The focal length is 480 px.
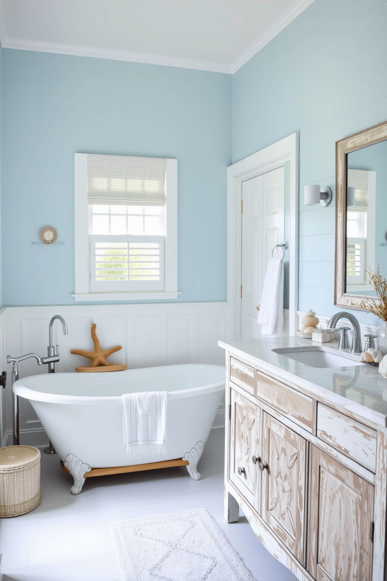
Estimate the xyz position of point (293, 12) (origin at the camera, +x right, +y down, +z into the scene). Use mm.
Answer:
(609, -1697, 2932)

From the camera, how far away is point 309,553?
5.65 ft

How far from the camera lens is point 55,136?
11.8 feet

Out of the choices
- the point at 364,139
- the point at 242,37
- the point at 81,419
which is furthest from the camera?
the point at 242,37

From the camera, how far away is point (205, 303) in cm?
400

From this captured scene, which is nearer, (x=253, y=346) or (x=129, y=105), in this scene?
(x=253, y=346)

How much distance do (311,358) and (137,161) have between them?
87.2 inches

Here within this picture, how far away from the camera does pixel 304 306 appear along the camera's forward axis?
9.57 ft

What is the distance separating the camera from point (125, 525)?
251 centimetres

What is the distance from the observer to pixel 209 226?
157 inches

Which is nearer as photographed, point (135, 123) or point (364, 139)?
point (364, 139)

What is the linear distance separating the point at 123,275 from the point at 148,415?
1.33m

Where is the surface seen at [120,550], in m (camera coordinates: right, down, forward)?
(-0.35, 1.24, 2.29)

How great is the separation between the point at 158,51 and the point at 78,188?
120cm

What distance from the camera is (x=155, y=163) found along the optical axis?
12.5 ft

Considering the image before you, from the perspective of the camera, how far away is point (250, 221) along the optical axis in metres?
3.81

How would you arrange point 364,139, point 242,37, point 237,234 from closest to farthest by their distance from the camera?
point 364,139 → point 242,37 → point 237,234

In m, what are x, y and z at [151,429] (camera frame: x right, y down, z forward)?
(-0.25, 0.82, 2.84)

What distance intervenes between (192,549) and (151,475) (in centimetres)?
90

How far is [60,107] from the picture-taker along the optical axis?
11.8 ft

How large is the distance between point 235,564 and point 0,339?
2.01 metres

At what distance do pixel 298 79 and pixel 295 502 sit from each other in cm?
239

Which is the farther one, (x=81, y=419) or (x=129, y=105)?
(x=129, y=105)
